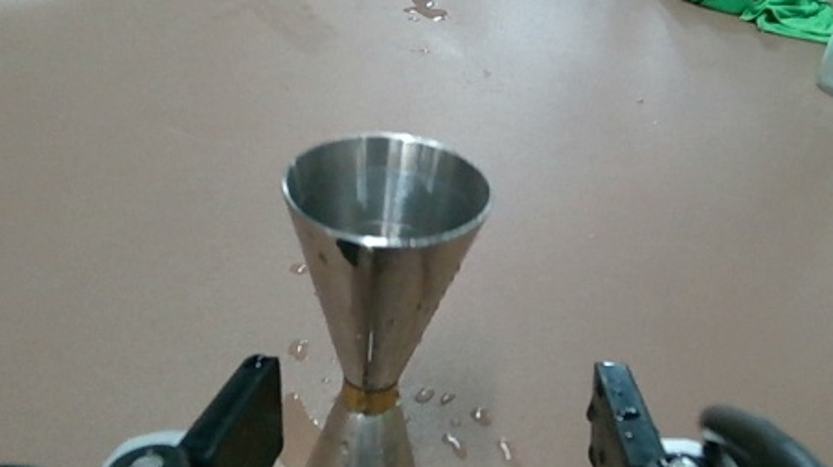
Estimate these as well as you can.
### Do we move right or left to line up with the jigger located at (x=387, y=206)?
Left.

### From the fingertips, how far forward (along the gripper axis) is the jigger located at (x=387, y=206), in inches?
0.7 inches.

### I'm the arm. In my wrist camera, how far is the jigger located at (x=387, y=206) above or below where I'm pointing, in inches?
Up: 1.8 inches.

